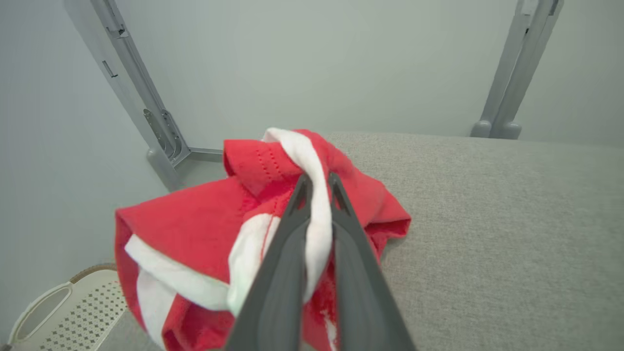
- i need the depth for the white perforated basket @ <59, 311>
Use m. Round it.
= 0.41
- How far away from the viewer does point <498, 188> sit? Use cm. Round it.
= 23
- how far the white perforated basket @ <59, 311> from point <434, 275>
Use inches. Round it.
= 25
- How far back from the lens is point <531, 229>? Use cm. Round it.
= 19
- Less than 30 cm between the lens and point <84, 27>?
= no
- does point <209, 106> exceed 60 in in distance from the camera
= no
